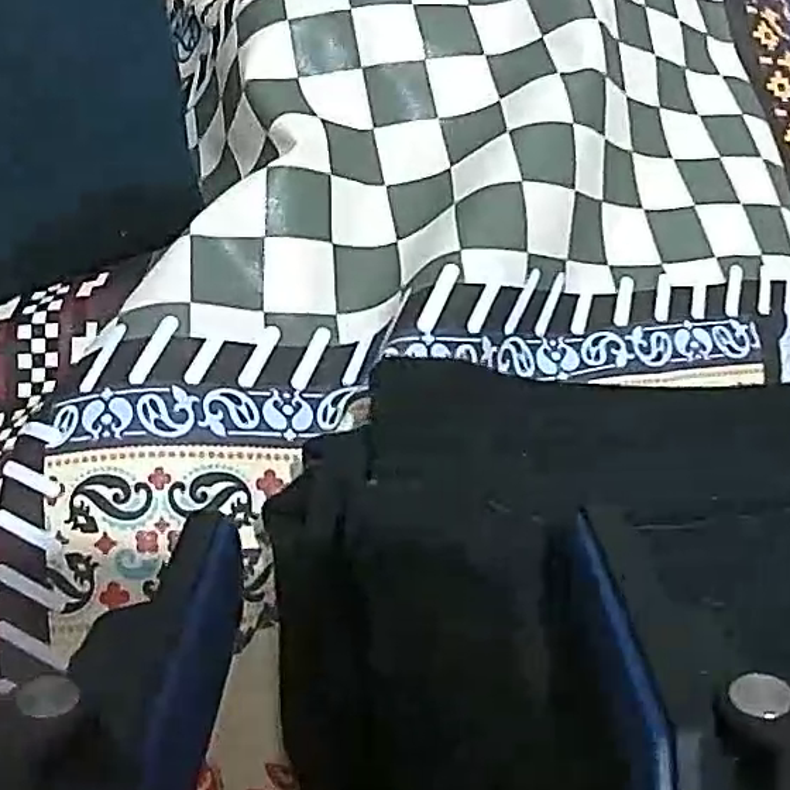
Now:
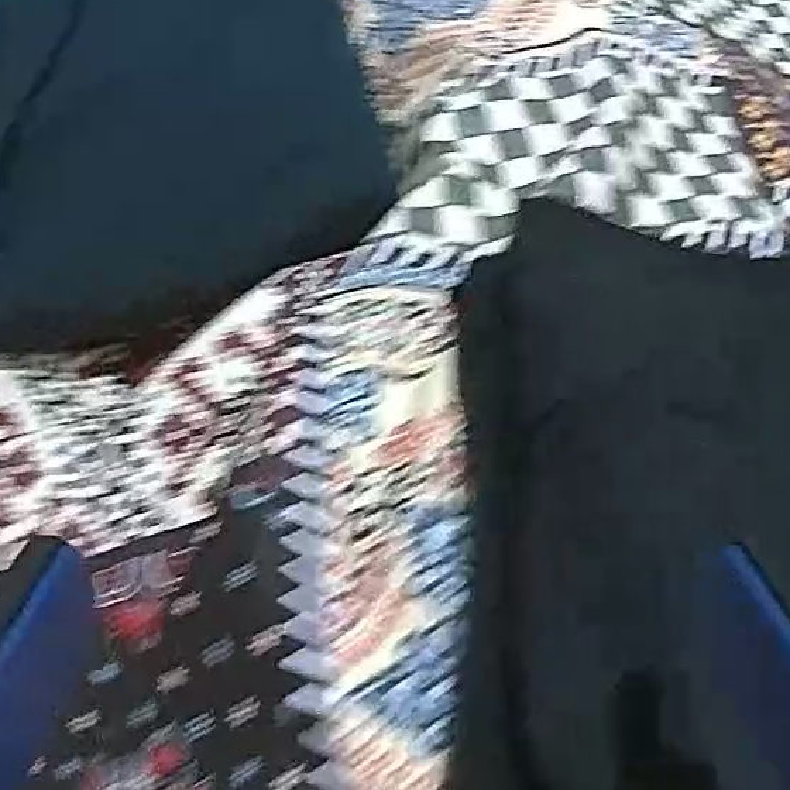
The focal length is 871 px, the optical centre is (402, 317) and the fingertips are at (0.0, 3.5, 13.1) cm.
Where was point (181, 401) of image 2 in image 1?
out of view
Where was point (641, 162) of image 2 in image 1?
[618, 138]
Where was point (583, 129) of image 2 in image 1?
[527, 76]
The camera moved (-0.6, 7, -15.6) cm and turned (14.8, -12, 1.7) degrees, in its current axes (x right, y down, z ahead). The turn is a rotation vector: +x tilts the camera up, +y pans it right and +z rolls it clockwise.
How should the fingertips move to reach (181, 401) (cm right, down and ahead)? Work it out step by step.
Match in image 1: out of view, so can't triangulate
Estimated depth ≈ 31.5 cm
Right of the camera ≈ -8.2 cm
Down from the camera ≈ 3.1 cm
Offset = (right, down, depth) - fingertips = (-8.2, 3.1, 31.5) - (0.0, 3.5, 13.1) = (-8.2, -0.4, 18.4) cm
Between the fingers? no
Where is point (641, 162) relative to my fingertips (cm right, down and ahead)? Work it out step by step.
Match in image 1: (618, 138)
Lens distortion: small
With the camera's turn undone = (618, 138) rotated by (-14.8, 12, -1.7) degrees = (817, 352)
Disparity in y = 352 - 162 = 190 px
Pixels from centre = 352 - 317 = 35 px
Depth = (focal length · move down - pixels from centre · move ahead) / disparity = (871 · 7 - 35 · (-15.6)) / 190 = (6097 - (-546)) / 190 = 6643 / 190 = 35.0 cm
Right of the camera ≈ 10.0 cm
Down from the camera ≈ -6.5 cm
Offset = (right, down, depth) - fingertips = (10.0, -6.5, 35.0) - (0.0, 3.5, 13.1) = (10.0, -10.0, 21.9) cm
Between the fingers? no
